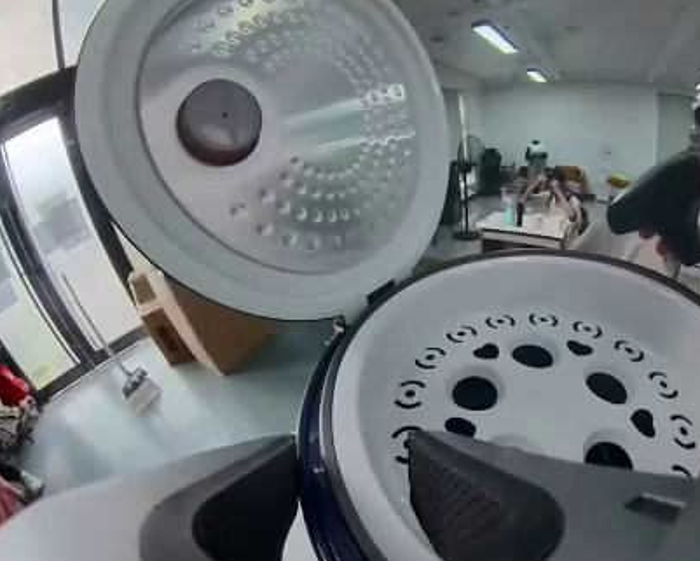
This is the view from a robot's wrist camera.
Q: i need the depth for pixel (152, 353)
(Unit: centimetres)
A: 199.4 centimetres
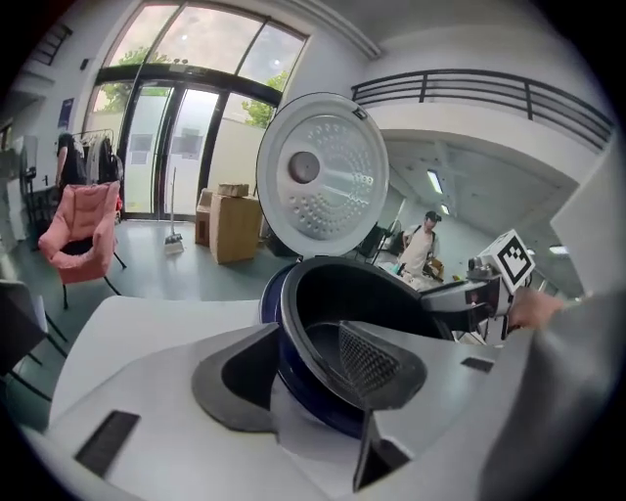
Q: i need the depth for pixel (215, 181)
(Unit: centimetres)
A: 220.3 centimetres
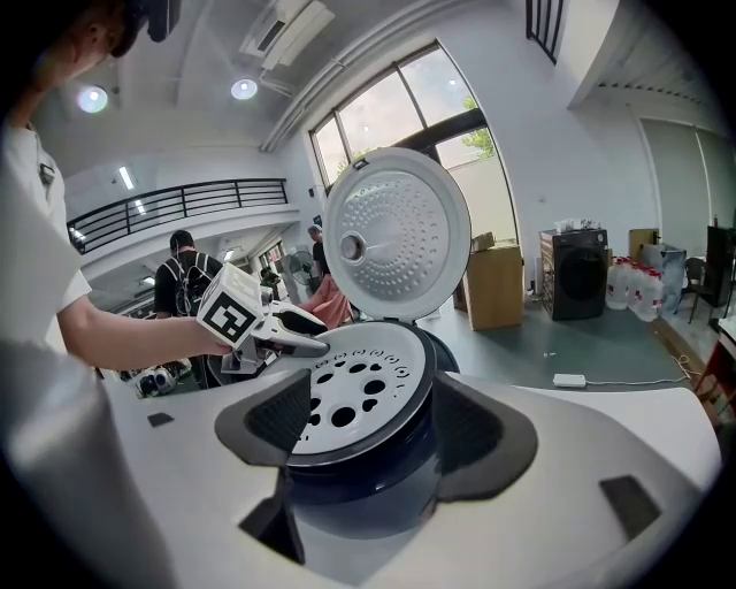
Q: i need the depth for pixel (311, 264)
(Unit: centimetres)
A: 381.9 centimetres
